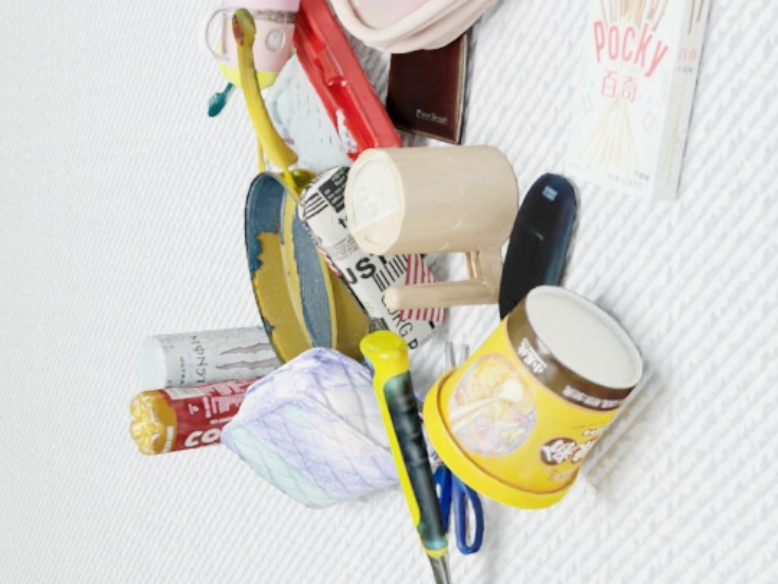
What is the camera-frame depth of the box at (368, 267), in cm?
103.1
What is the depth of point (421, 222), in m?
0.947
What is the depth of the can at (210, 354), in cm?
123.9
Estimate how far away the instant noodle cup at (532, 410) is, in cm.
89.8
